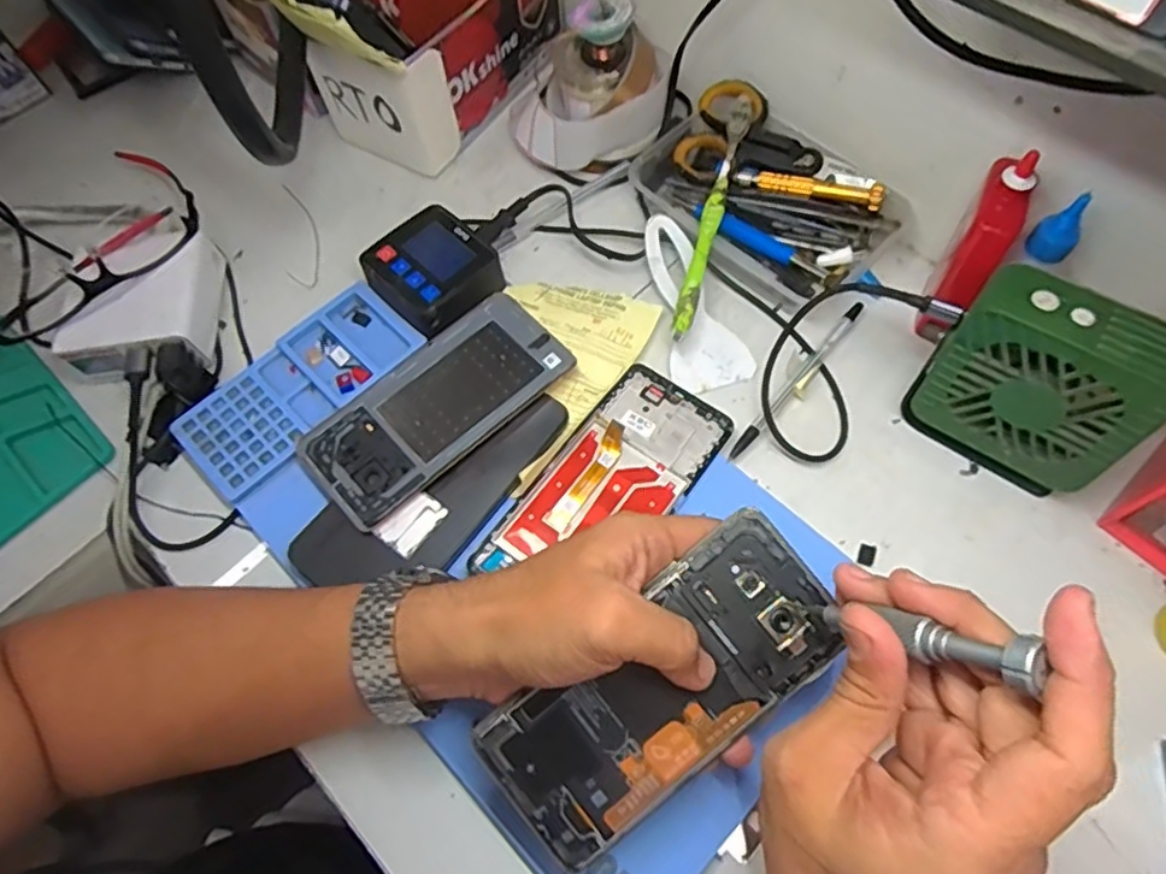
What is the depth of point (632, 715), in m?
0.31
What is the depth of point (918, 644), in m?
0.26
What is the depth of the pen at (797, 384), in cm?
44.1
